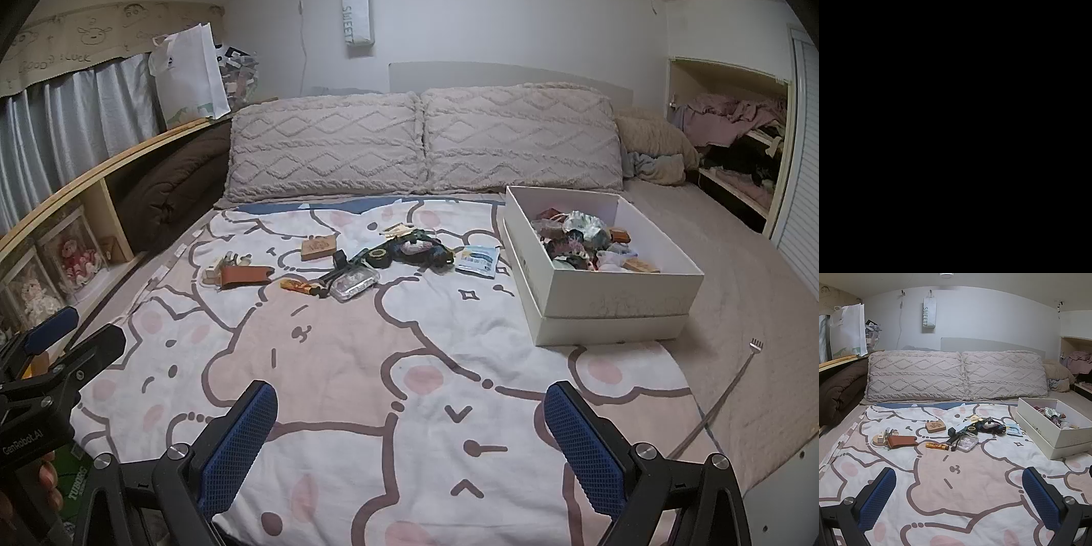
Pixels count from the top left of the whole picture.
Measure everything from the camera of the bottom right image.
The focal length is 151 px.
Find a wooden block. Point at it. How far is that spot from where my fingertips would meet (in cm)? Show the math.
Where the fingertips would meet: pixel (957, 465), depth ≈ 13.1 cm
Wooden block: pixel (935, 426), depth ≈ 61.1 cm
Forward = object depth - fingertip depth = 61.1 - 13.1 = 48.0 cm
Right of the fingertips ≈ -9.1 cm
Down from the fingertips ≈ -3.1 cm
Total distance = sqrt(forward^2 + right^2 + down^2) = sqrt(48.0^2 + (-9.1)^2 + (-3.1)^2) = 49.0 cm
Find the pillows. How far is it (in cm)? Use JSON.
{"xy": [957, 374], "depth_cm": 96.7}
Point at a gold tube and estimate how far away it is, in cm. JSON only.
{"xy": [937, 446], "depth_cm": 50.1}
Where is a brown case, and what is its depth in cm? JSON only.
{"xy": [902, 440], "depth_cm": 50.4}
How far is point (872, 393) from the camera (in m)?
0.82
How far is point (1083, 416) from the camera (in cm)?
49.5
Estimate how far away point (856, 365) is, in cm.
74.5
